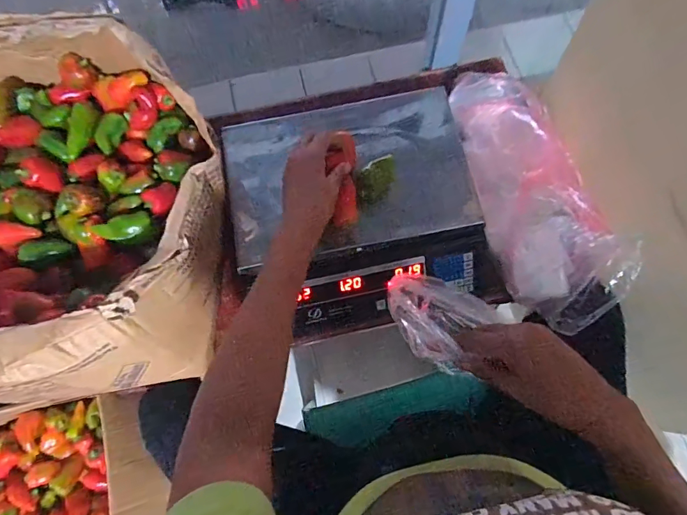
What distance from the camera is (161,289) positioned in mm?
438

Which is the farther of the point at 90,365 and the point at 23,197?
the point at 23,197

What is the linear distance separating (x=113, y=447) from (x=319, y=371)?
0.460 m

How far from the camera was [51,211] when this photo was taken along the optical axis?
54.1 cm

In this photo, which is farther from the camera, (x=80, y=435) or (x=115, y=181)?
(x=80, y=435)

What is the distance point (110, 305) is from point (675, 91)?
0.659 m

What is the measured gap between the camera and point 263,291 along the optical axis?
38.8cm

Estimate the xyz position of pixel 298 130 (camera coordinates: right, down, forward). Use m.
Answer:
(-0.067, -0.189, 0.614)

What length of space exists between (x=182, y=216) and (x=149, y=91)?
253 mm

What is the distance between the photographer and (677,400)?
1.702ft

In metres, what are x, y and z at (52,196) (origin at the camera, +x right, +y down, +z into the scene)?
(-0.385, -0.079, 0.540)

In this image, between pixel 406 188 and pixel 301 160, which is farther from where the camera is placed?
pixel 406 188

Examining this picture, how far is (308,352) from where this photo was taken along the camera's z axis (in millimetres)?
1008

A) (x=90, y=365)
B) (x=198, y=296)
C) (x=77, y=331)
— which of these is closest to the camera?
(x=77, y=331)

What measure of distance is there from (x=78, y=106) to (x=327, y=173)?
374 mm

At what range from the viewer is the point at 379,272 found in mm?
573

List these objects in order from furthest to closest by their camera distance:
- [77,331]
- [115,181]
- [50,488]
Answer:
[50,488], [115,181], [77,331]

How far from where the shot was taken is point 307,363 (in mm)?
999

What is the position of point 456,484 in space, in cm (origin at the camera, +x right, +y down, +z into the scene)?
(10.2, 20.5, 35.1)

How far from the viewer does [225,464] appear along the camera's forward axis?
298mm

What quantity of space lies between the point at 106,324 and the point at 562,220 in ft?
1.980

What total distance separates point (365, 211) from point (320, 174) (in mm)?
101

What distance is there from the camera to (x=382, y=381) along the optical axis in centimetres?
96.3
